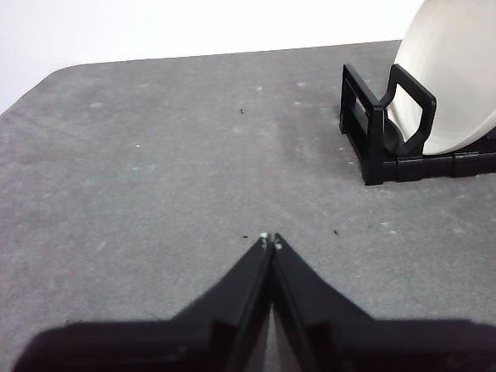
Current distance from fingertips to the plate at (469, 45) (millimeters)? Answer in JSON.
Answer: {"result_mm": 352}
